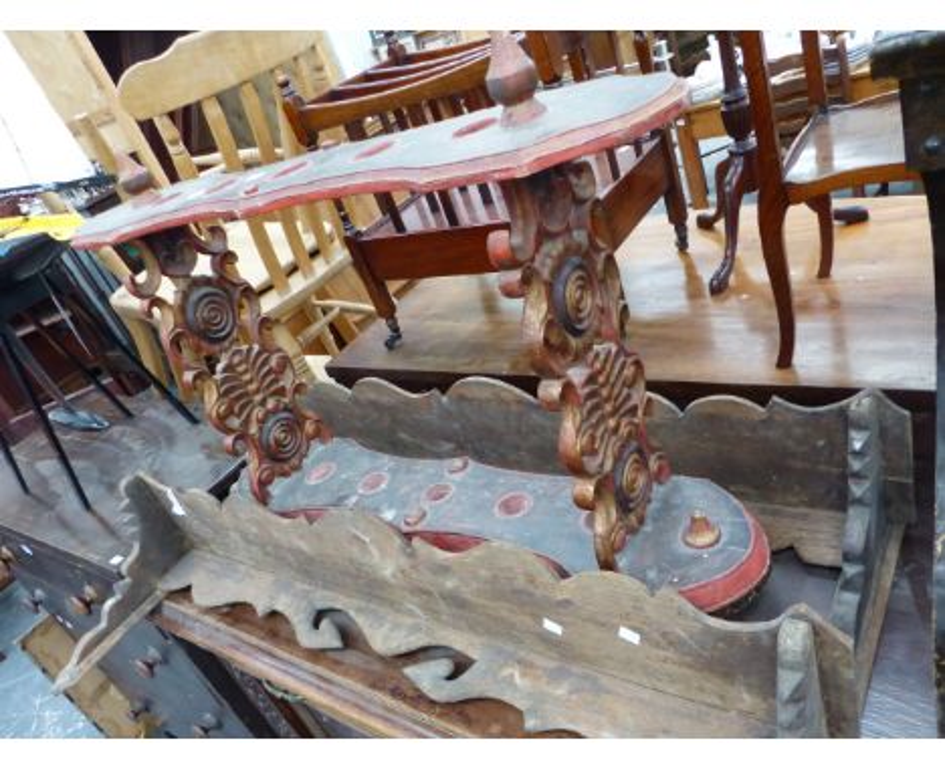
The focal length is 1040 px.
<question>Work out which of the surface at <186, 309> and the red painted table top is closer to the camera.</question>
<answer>red painted table top</answer>
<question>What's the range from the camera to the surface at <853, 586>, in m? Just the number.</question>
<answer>1.3</answer>
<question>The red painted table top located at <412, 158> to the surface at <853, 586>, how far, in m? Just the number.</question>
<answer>0.8</answer>
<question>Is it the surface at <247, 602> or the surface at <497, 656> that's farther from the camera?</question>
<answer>surface at <247, 602></answer>
